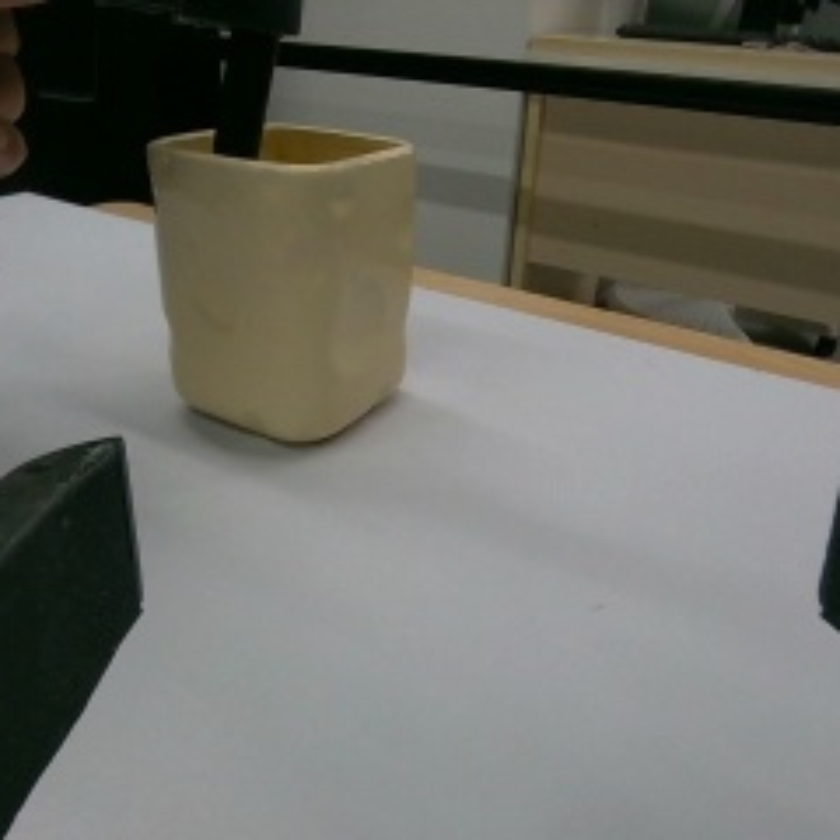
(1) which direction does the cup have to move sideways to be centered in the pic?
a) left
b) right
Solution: b) right
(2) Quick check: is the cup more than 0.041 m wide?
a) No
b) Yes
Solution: b) Yes
